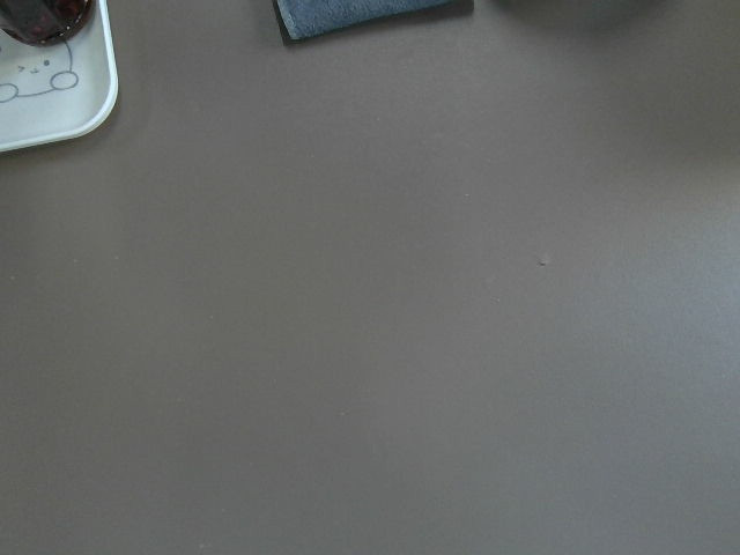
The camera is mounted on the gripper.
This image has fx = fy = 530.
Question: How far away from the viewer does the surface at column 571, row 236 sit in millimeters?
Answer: The z-distance from the camera to the surface at column 571, row 236 is 327 millimetres.

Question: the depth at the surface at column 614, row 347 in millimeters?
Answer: The distance between the lens and the surface at column 614, row 347 is 322 millimetres.

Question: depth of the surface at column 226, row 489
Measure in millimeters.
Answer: The z-distance from the camera to the surface at column 226, row 489 is 325 millimetres.

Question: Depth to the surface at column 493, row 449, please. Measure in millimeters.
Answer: In camera coordinates, the surface at column 493, row 449 has a depth of 321 millimetres.

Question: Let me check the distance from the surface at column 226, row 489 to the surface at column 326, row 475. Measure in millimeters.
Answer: The vector from the surface at column 226, row 489 to the surface at column 326, row 475 has a length of 62 millimetres.

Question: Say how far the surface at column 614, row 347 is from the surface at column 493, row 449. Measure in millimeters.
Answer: In the real scene, the surface at column 614, row 347 and the surface at column 493, row 449 are separated by 95 millimetres, point to point.

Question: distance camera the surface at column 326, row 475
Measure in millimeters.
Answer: The distance between the camera and the surface at column 326, row 475 comes out to 324 millimetres.

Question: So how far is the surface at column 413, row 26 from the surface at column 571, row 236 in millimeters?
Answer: The surface at column 413, row 26 and the surface at column 571, row 236 are 166 millimetres apart.

